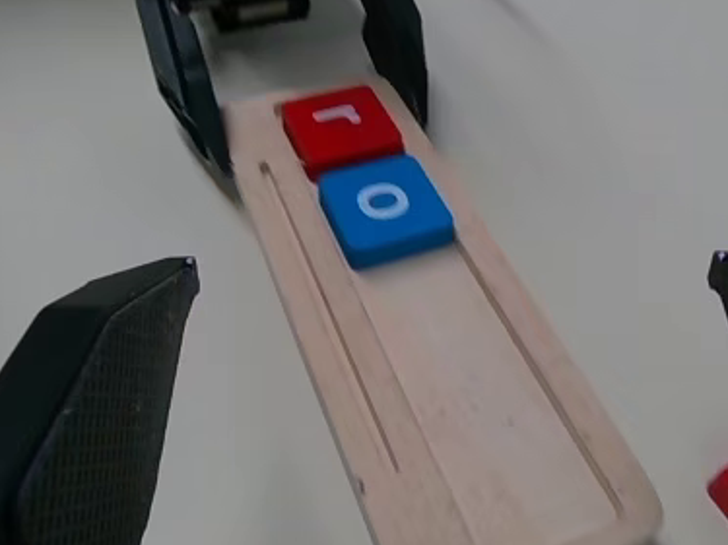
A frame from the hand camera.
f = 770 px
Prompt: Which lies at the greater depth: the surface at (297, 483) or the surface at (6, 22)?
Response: The surface at (6, 22).

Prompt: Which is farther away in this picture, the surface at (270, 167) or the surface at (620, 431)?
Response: The surface at (270, 167).

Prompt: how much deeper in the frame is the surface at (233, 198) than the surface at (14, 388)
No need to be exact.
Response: 18 centimeters.

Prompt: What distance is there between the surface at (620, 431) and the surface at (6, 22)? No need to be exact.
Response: 27 centimeters.

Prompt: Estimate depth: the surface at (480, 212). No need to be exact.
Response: 25 centimeters.

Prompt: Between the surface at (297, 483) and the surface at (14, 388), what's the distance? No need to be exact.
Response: 13 centimeters.

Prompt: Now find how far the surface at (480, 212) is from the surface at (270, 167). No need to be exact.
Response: 7 centimeters.

